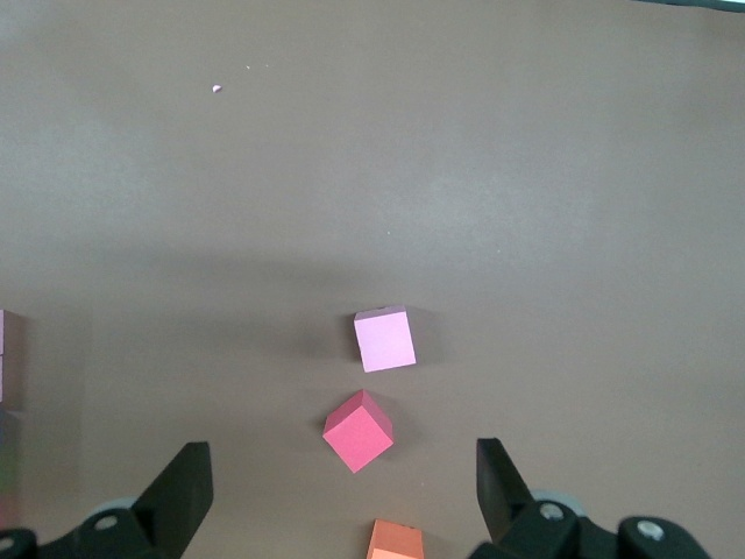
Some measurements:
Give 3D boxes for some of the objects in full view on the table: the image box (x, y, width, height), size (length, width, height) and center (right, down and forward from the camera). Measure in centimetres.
1. pink cube: [324, 390, 69, 83], [6.8, 6.8, 6.0], [-1.5, 17.4, 54.4] cm

